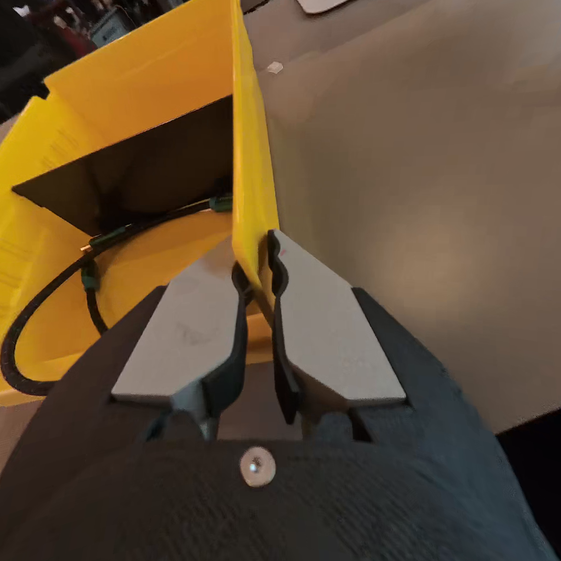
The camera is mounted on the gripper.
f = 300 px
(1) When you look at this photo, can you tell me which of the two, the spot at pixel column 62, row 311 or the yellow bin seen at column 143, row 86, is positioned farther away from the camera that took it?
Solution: The yellow bin seen at column 143, row 86.
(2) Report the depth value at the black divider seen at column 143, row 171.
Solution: 0.210 m.
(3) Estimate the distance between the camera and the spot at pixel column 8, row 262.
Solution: 0.199 m.
